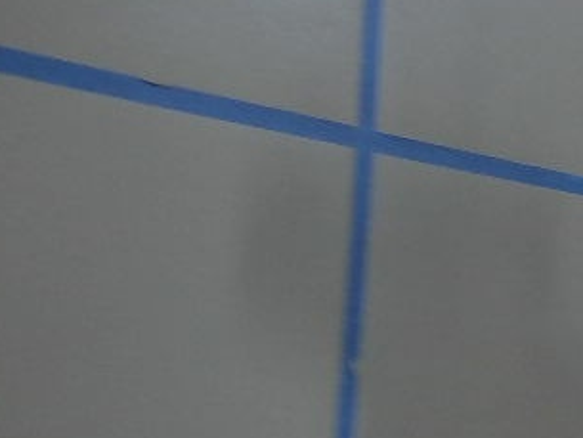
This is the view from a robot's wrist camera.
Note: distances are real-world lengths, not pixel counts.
Measured point to point, the spot at (178,394) and the spot at (476,75) are 0.210 metres apart.
The scene depth at the spot at (568,423) is 0.442 metres.
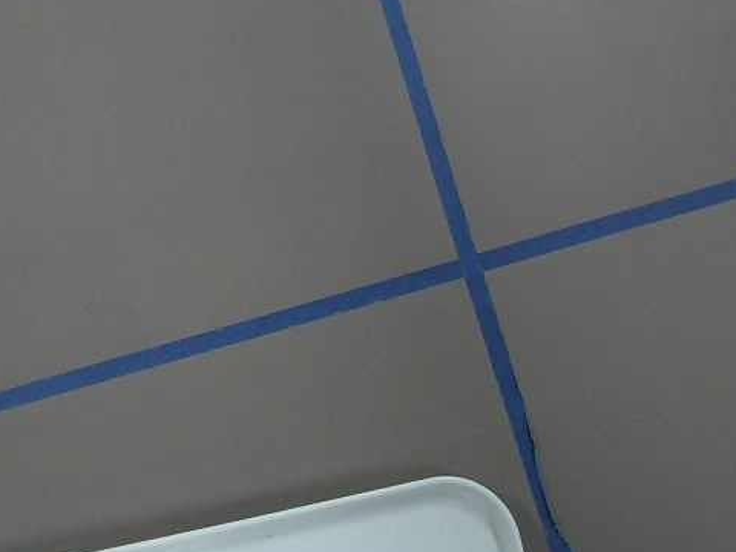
Measured point to point, the spot at (14,164) and the spot at (451,393) are 0.262 metres apart.
The scene depth at the spot at (312,528) is 0.345 metres.
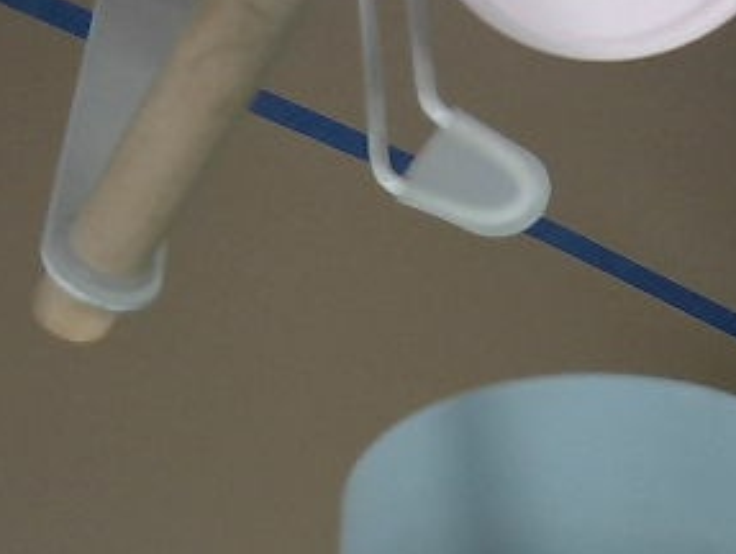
Measured point to point, the spot at (685,232) and the spot at (385,380) are 0.135 metres apart.
The scene depth at the spot at (283,434) is 0.503 metres.
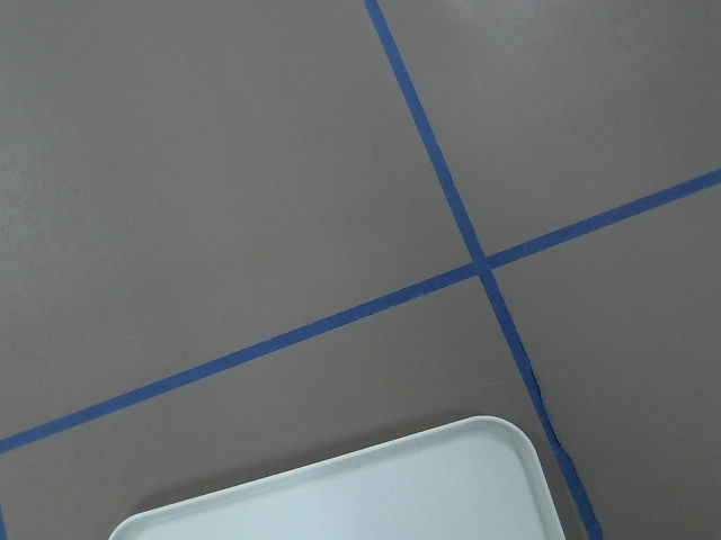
Measured point to point, the spot at (685,516) and the spot at (7,196) are 0.562 metres apart.
The scene depth at the spot at (175,437) is 0.385 metres.
